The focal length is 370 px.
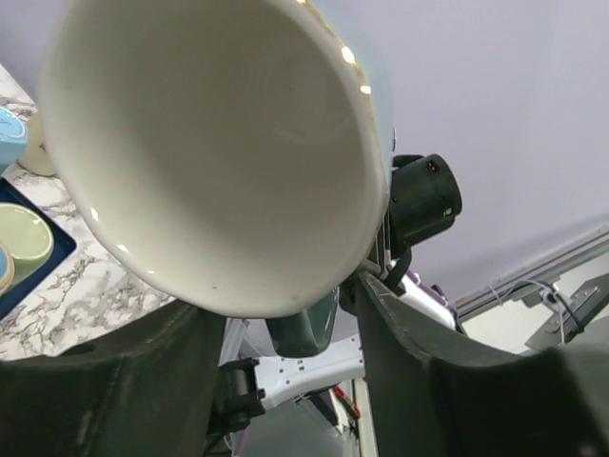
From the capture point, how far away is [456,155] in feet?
2.248

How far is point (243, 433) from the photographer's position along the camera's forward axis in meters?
0.666

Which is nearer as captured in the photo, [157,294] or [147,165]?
[147,165]

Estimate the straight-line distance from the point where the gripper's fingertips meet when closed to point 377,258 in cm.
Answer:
9.1

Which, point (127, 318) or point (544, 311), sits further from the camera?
point (544, 311)

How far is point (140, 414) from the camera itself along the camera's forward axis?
69mm

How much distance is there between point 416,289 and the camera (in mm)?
412

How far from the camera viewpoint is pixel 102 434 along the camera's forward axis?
0.061m

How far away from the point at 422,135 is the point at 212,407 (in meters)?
0.566

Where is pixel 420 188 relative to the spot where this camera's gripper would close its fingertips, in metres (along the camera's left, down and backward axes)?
(-0.094, -0.053, -0.141)

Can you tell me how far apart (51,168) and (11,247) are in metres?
0.242

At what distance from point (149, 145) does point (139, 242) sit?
1.14 inches

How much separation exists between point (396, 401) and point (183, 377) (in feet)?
0.169

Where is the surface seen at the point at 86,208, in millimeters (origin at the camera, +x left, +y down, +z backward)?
(57, -6, -95)

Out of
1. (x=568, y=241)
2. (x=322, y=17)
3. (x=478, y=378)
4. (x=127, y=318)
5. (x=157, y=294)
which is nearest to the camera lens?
(x=478, y=378)

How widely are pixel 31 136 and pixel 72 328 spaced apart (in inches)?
11.33

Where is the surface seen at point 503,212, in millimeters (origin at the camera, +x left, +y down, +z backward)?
(-383, -40, -721)

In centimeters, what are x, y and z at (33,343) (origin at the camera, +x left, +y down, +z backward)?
(33.1, 13.3, -44.6)

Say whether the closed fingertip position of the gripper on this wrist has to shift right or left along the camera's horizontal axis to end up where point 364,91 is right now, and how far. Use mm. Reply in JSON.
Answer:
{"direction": "right", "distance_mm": 17}

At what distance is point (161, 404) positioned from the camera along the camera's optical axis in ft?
0.258

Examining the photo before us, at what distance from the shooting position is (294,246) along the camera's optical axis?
0.108 m

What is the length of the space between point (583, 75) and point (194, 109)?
73.7 cm

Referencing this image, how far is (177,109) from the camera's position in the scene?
0.110m

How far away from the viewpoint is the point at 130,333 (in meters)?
0.085

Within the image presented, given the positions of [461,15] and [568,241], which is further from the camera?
[568,241]

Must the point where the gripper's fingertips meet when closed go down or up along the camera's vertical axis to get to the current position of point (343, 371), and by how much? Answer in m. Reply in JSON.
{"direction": "down", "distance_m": 0.180}

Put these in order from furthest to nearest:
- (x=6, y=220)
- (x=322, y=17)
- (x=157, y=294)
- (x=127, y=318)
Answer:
(x=157, y=294), (x=127, y=318), (x=6, y=220), (x=322, y=17)
